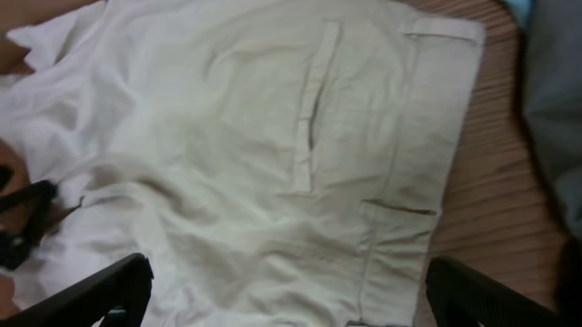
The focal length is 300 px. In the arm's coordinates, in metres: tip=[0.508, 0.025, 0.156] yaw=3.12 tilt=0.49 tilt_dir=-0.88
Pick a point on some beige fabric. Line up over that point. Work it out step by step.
Beige fabric: at (247, 127)
Going straight down, the gripper lands at: (353, 192)
Offset right in the picture ≈ -0.099 m
Offset up in the picture ≈ 0.056 m
Picture right, in the arm's axes = (cos(yaw), sin(yaw)) = (cos(3.12), sin(3.12)) = (-1.000, 0.022)
Picture up, in the arm's axes = (-sin(yaw), cos(yaw)) = (-0.022, -1.000)
Move = offset right · picture right + offset up · picture up = -0.099 · (-1.000, 0.022) + 0.056 · (-0.022, -1.000) = (0.098, -0.058) m
Goal = tip + move = (0.508, 0.025) + (0.098, -0.058) = (0.606, -0.033) m
Distance to move = √(0.098² + (-0.058)²) = 0.114 m
Lined up to begin with (within 0.02 m)? 0.114 ≥ 0.02, so no
